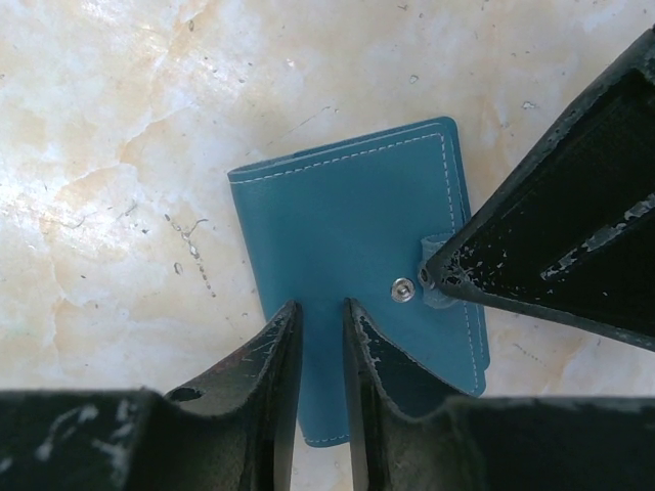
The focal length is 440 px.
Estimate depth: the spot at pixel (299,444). 176 mm
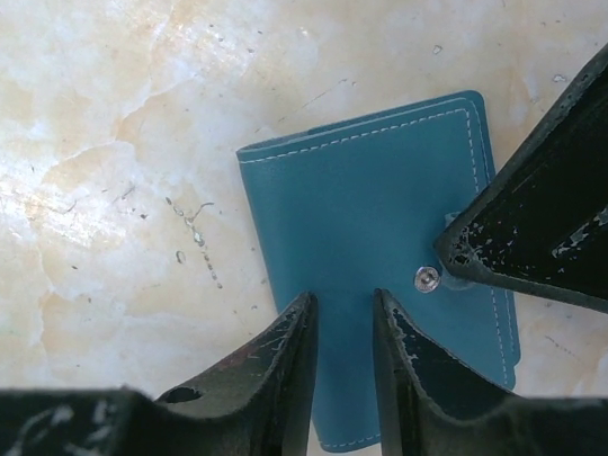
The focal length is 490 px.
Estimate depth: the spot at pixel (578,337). 183 mm
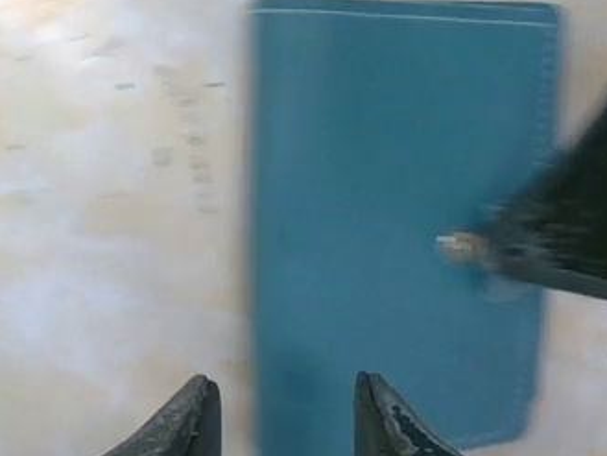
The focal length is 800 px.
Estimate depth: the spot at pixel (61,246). 165 mm
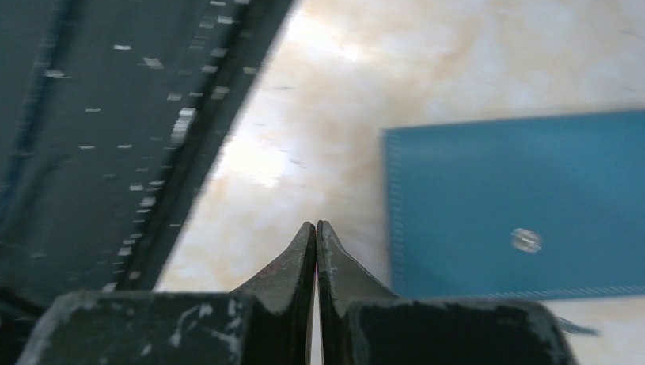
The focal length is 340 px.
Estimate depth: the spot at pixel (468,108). 142 mm
